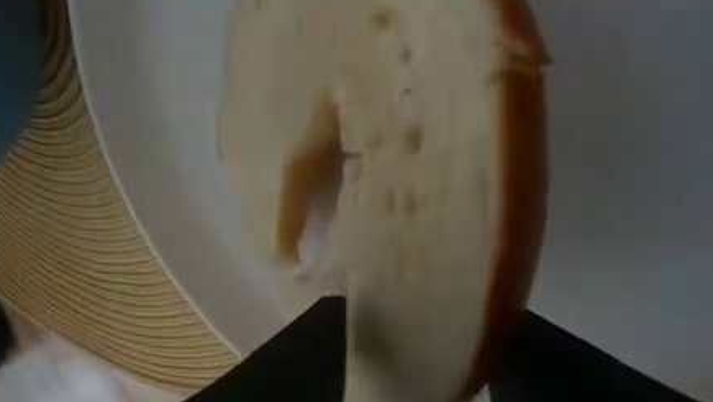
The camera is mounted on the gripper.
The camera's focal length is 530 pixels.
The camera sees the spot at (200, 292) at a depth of 17 centimetres.
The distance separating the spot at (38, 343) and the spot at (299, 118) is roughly 28 centimetres.
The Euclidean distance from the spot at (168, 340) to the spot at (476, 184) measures 19 centimetres.
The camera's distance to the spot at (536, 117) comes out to 7 centimetres.
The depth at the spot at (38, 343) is 31 centimetres.
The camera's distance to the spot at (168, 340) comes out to 23 centimetres.
